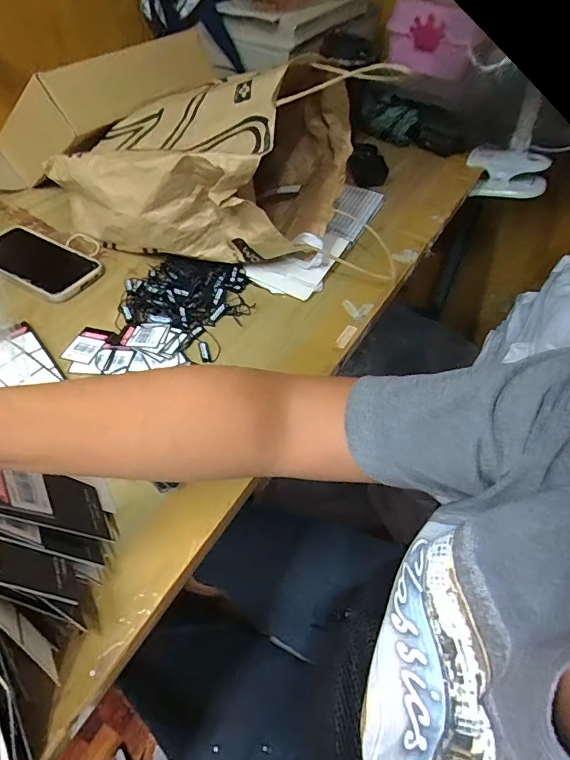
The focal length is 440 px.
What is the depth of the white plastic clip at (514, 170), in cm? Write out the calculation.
Endpoints: (466, 161), (550, 166)
Physical size ~ 14.6 cm
Apparent size = sqrt((550 - 466)**2 + (166 - 161)**2) = 84 px
Depth = focal length * physical size / apparent size = 440 * 14.6 / 84 = 76.5 cm
